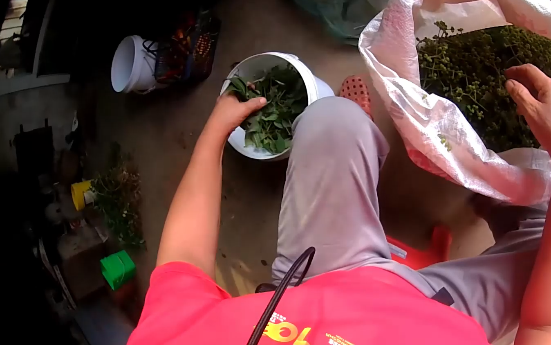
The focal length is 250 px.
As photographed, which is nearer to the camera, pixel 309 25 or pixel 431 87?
pixel 431 87

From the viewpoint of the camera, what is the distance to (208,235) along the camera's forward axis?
0.337 m

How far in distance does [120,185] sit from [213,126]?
1.167 m

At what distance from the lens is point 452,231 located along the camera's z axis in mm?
605

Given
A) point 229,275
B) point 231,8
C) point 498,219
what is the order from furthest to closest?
1. point 229,275
2. point 231,8
3. point 498,219

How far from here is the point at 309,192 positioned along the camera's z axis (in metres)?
0.322

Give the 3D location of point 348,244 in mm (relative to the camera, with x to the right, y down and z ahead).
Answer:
(106, 104, 343)

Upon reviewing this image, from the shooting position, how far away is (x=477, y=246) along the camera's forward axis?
50.0 cm

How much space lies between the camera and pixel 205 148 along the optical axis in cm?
39.0

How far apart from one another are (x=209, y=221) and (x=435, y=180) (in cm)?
60.4

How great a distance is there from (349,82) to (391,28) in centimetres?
41.9

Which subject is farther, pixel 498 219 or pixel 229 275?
pixel 229 275

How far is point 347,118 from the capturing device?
29.2cm

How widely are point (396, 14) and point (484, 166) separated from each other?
0.721 ft

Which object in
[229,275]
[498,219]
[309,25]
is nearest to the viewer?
[498,219]

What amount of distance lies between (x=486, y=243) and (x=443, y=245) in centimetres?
12.9

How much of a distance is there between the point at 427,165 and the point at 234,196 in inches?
31.02

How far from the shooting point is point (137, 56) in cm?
78.8

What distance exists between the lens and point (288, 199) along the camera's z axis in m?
0.360

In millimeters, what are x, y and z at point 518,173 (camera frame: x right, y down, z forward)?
(297, -8, 200)

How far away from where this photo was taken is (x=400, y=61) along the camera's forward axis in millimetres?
279

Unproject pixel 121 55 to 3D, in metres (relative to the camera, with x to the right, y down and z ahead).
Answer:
(-0.656, -0.494, 0.817)

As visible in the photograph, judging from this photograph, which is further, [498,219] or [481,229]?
[481,229]
